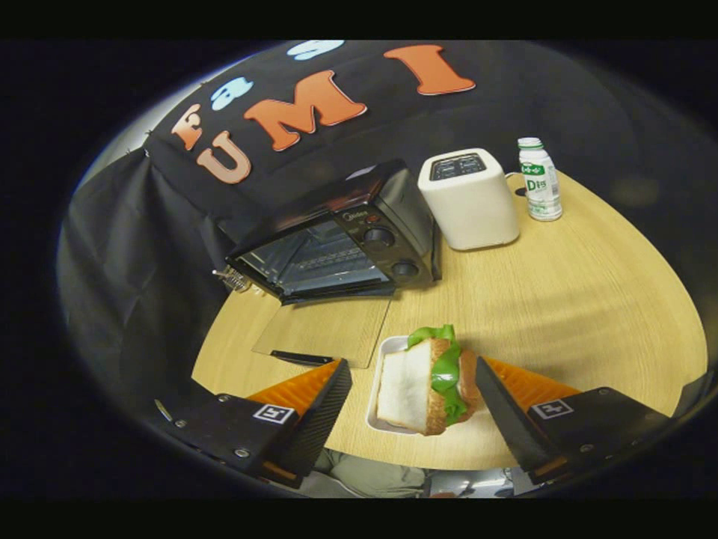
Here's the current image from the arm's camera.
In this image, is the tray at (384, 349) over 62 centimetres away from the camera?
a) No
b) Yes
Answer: a) No
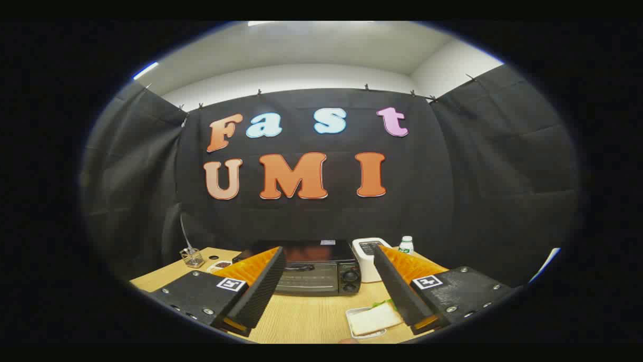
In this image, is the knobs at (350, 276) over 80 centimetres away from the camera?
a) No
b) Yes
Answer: a) No
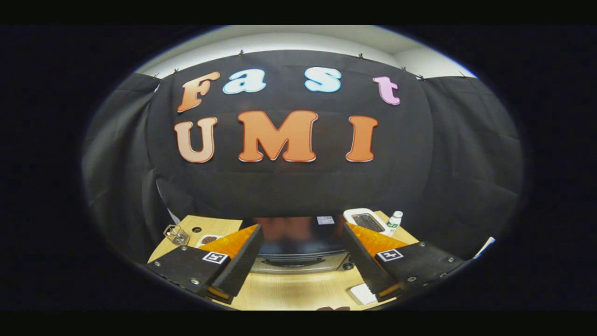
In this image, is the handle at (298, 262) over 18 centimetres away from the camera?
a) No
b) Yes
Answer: b) Yes
